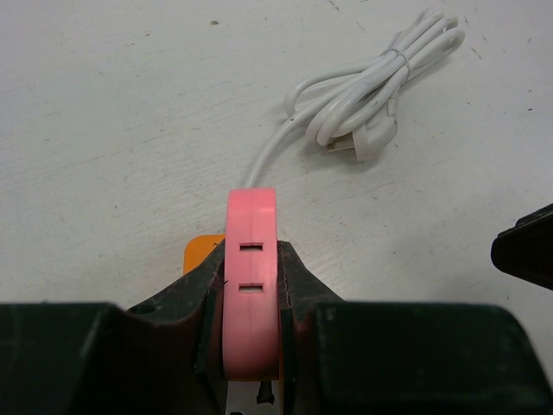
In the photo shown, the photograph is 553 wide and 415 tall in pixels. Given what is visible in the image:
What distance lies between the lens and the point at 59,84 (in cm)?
24.2

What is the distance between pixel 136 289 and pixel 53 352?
16.5 centimetres

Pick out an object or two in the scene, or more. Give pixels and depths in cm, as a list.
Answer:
- bundled coil (371,86): 21.1 cm
- power strip (251,285): 10.1 cm
- white plug (367,143): 21.2 cm

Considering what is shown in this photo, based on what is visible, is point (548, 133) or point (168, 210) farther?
point (548, 133)

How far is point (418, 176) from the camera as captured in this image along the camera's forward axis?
9.25 inches

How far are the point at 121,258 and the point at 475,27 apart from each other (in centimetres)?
36.5

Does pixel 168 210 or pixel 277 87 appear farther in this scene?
pixel 277 87

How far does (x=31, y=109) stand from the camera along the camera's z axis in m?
0.230

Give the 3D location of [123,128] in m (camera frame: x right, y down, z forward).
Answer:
(-0.099, -0.056, 0.230)

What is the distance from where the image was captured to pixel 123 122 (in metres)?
0.232

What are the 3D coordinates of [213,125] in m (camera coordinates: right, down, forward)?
(-0.039, -0.059, 0.238)

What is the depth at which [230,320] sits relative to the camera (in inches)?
2.95

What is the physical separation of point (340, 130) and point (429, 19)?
0.131 m

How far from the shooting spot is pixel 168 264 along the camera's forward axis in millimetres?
192

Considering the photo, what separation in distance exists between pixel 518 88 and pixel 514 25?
0.088 metres

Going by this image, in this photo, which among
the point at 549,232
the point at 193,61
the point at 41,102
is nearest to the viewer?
the point at 549,232

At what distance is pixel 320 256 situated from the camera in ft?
0.666

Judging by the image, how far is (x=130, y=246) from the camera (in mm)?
195
